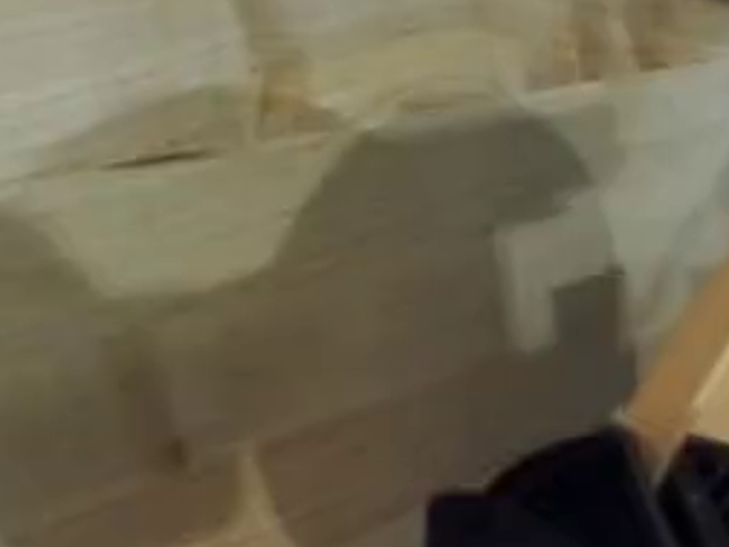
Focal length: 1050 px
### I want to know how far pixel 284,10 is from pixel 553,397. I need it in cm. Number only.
18.6

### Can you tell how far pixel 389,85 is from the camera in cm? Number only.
35.2

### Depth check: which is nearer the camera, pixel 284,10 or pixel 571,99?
pixel 284,10

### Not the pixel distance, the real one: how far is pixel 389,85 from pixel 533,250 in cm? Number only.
9.2

